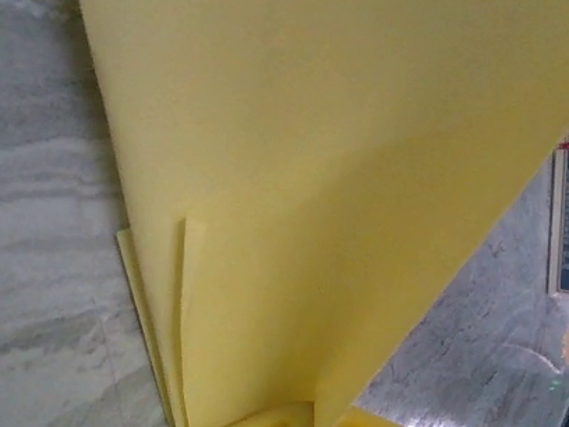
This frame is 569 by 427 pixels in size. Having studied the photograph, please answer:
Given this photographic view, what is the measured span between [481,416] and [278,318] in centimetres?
14.3

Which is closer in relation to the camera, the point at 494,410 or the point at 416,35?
the point at 416,35

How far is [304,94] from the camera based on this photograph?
7.4 centimetres

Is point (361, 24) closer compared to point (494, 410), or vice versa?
point (361, 24)

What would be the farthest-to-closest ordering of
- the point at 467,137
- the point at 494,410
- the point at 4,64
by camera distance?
1. the point at 494,410
2. the point at 467,137
3. the point at 4,64

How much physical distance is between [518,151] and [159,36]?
50 mm

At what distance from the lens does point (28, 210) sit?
2.38 inches

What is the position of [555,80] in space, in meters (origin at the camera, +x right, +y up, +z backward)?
(0.037, 0.018, -0.074)

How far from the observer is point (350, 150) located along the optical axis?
0.258ft

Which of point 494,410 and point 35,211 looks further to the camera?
point 494,410

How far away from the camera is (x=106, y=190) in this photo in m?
0.068

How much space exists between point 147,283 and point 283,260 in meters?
0.020

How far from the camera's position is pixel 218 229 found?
73 mm

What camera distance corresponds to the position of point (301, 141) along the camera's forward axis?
0.249ft

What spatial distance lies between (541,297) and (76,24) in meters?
0.238

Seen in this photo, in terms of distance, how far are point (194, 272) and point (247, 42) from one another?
0.099ft

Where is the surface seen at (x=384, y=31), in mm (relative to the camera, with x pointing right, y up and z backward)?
(14, 25, -75)

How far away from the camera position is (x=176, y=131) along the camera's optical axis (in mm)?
67

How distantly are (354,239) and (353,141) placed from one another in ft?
0.047

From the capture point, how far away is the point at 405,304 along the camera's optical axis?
82 millimetres

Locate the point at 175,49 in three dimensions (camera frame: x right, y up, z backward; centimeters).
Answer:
(-1.3, 1.9, -6.5)

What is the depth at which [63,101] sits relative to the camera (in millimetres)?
63

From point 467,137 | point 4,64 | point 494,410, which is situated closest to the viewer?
point 4,64
